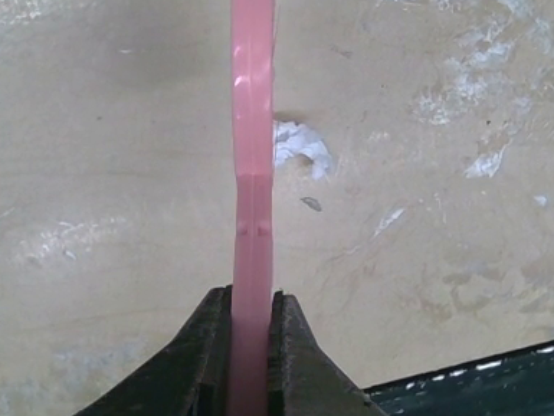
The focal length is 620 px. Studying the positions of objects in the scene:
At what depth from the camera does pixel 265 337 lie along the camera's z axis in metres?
0.121

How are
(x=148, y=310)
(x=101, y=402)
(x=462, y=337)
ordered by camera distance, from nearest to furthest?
1. (x=101, y=402)
2. (x=148, y=310)
3. (x=462, y=337)

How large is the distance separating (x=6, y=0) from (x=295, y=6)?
15.2 cm

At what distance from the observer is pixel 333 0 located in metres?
0.340

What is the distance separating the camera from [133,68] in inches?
13.34

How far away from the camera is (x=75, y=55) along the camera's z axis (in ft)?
1.093

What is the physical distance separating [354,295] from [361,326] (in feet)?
0.077

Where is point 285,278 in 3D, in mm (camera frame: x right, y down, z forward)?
(5, 44, 392)

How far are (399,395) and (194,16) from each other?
28.3cm

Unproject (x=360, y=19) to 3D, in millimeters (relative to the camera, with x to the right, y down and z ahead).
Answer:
(47, -106, 345)

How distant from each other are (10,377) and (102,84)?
19.6cm

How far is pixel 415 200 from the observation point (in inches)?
15.19

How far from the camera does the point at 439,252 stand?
1.312 feet

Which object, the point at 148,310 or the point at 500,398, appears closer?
the point at 148,310

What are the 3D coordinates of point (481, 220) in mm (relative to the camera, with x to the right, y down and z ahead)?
(132, 8, 396)

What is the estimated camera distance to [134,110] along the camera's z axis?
346 mm

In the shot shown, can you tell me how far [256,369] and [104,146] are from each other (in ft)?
0.861

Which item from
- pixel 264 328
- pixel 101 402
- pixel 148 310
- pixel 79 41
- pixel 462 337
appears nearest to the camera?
pixel 101 402

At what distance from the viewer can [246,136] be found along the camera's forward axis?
0.481 feet

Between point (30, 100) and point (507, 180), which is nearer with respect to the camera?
point (30, 100)

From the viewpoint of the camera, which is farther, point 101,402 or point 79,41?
point 79,41

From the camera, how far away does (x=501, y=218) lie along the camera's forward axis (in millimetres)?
397

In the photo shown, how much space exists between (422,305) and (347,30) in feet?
0.610
